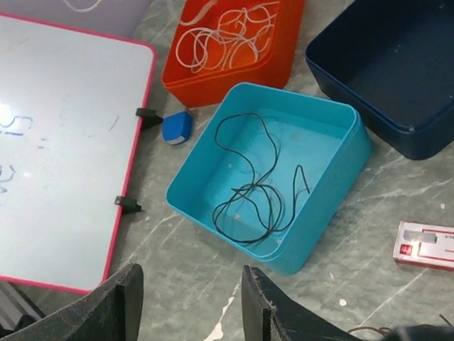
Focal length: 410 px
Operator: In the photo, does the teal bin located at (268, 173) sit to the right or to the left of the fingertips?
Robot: right
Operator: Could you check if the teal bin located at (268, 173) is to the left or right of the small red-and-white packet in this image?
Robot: left
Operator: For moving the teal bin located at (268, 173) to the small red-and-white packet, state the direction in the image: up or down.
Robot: down
